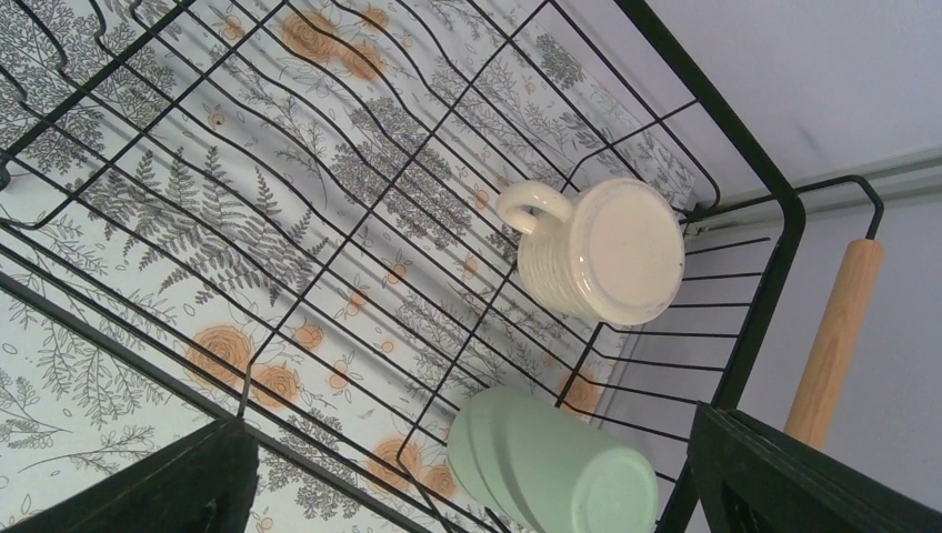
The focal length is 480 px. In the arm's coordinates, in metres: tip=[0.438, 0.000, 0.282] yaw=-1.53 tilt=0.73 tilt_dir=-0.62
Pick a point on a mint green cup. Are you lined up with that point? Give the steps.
Mint green cup: at (554, 474)
Where the gripper would land if it went straight down: (305, 358)
Offset right in the image ≈ 0.112 m
Offset up in the image ≈ -0.058 m
Image right, in the arm's axes = (cos(yaw), sin(yaw)) = (cos(-1.53), sin(-1.53)) = (0.041, -0.999)
Image up, in the arm's axes = (-sin(yaw), cos(yaw)) = (0.999, 0.041)
Move = offset right · image right + offset up · image up = 0.112 · (0.041, -0.999) + (-0.058) · (0.999, 0.041) = (-0.053, -0.114) m
Target = tip + move = (0.438, 0.000) + (-0.053, -0.114) = (0.385, -0.114) m
Distance to move = √((-0.053)² + (-0.114)²) = 0.126 m
Lined up (within 0.02 m)? 0.126 ≥ 0.02, so no
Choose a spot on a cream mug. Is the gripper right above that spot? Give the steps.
Cream mug: at (600, 252)
Where the gripper would land if it went straight down: (305, 358)
Offset right in the image ≈ 0.171 m
Offset up in the image ≈ 0.069 m
Image right, in the arm's axes = (cos(yaw), sin(yaw)) = (cos(-1.53), sin(-1.53)) = (0.041, -0.999)
Image up, in the arm's axes = (-sin(yaw), cos(yaw)) = (0.999, 0.041)
Move = offset right · image right + offset up · image up = 0.171 · (0.041, -0.999) + 0.069 · (0.999, 0.041) = (0.076, -0.168) m
Target = tip + move = (0.438, 0.000) + (0.076, -0.168) = (0.514, -0.168) m
Distance to move = √(0.076² + (-0.168)²) = 0.184 m
Lined up (within 0.02 m)? 0.184 ≥ 0.02, so no
